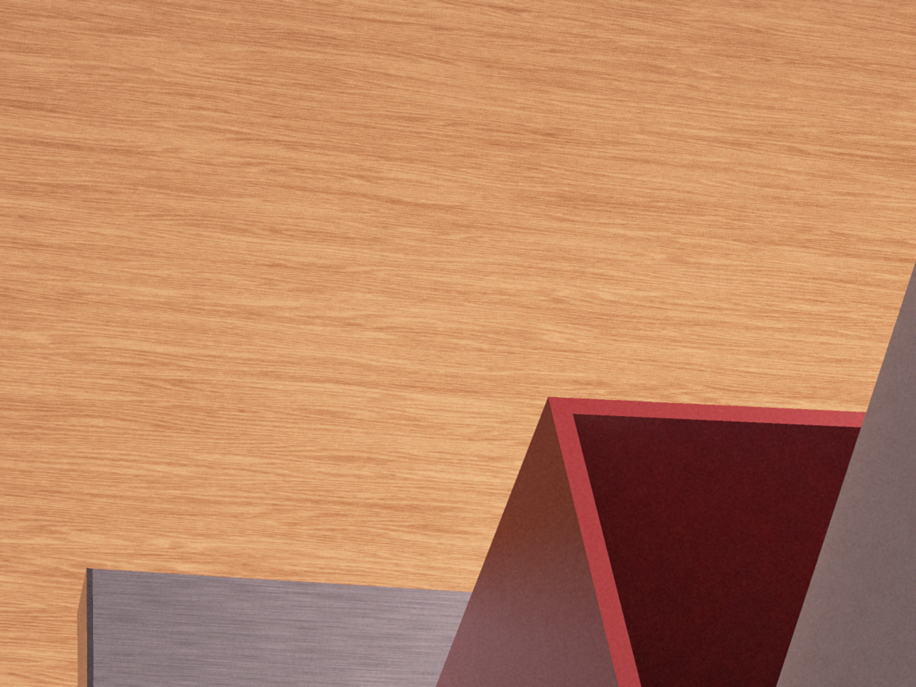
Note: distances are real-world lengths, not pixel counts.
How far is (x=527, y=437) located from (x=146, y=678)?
1.450m

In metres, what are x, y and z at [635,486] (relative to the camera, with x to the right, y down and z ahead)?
(0.056, 0.045, 0.758)

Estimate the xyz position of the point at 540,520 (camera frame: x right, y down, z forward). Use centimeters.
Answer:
(2.5, 5.4, 73.1)

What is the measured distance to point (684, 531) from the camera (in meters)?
0.779

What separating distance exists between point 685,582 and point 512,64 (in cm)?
190.8

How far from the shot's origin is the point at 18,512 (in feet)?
6.764

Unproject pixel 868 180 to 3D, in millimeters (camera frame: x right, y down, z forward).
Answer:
(456, -181, 2674)

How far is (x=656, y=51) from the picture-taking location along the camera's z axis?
274.8 cm

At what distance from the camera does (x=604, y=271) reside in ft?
8.075

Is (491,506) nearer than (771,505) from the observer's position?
No

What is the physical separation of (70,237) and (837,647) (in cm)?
209.7

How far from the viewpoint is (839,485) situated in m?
0.774

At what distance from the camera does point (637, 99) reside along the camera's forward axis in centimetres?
267.7

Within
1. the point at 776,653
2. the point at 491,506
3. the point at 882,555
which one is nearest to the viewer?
the point at 882,555

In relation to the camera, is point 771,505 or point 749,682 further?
point 749,682

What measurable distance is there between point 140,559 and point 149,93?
0.618 m

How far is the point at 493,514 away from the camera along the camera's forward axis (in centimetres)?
219.1

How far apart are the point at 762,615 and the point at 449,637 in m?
0.122

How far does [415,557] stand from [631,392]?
1.080ft

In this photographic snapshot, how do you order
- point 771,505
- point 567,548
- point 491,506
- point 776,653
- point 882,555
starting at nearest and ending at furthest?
point 882,555 < point 567,548 < point 771,505 < point 776,653 < point 491,506

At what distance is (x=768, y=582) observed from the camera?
806 millimetres

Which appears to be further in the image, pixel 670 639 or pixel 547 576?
pixel 670 639

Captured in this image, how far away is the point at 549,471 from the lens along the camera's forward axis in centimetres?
72.5
